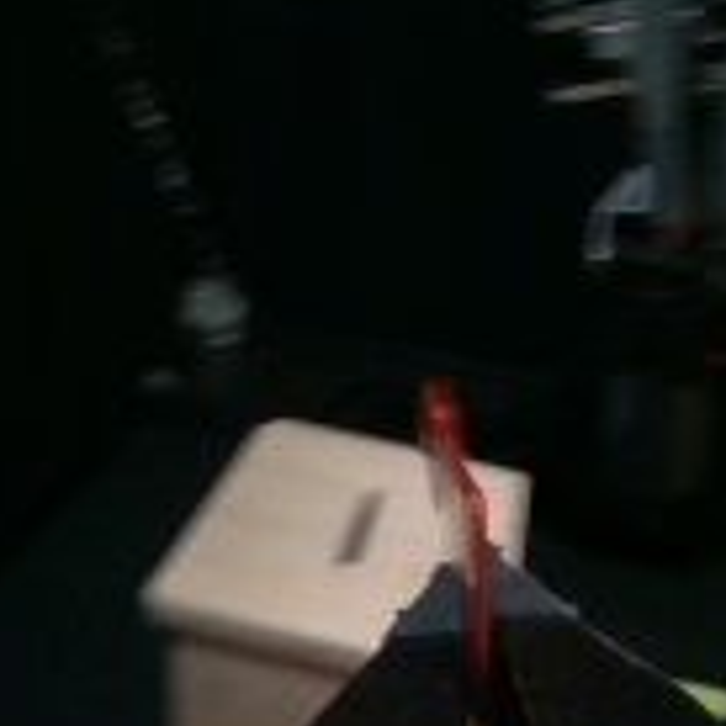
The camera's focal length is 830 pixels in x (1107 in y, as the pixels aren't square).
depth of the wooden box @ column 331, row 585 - 36.0 cm
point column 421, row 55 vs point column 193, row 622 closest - point column 193, row 622
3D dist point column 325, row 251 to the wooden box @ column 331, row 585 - 49.5 cm
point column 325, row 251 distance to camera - 83.1 cm
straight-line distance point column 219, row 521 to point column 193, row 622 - 5.3 cm
